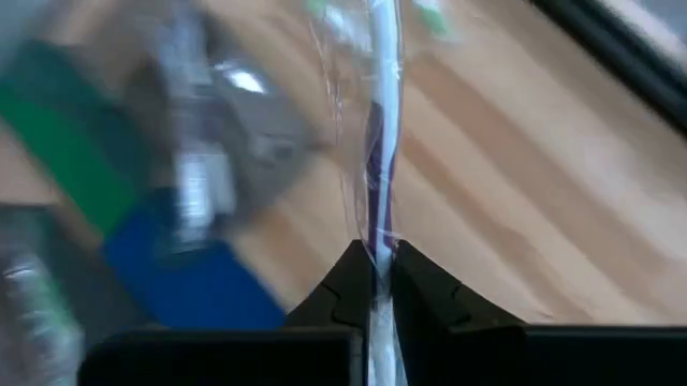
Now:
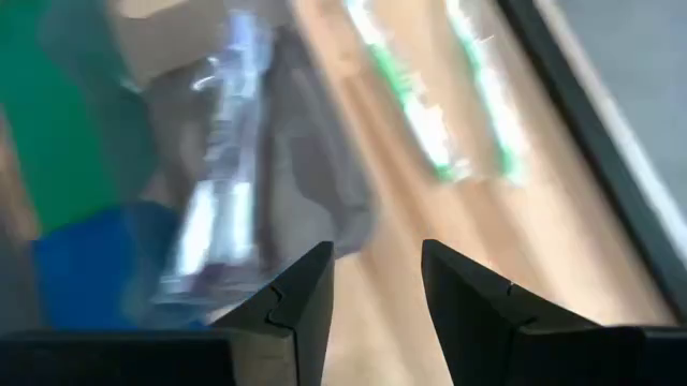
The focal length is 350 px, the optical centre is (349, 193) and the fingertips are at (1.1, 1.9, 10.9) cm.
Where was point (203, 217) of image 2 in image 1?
[195, 182]
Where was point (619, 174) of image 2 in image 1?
out of view
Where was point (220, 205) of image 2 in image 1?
[204, 171]
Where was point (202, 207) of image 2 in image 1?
[192, 174]
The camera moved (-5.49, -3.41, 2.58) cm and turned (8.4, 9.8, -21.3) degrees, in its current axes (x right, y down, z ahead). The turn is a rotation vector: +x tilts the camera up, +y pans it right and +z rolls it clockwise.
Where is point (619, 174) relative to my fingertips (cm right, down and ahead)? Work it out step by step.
In image 1: out of view, so can't triangulate
Depth ≈ 24.9 cm
Right of the camera ≈ 19.5 cm
Down from the camera ≈ -1.4 cm
Offset = (right, down, depth) − fingertips = (19.5, -1.4, 24.9) − (1.1, 1.9, 10.9) = (18.4, -3.3, 14.0) cm
Would the fingertips close on that exact spot? no
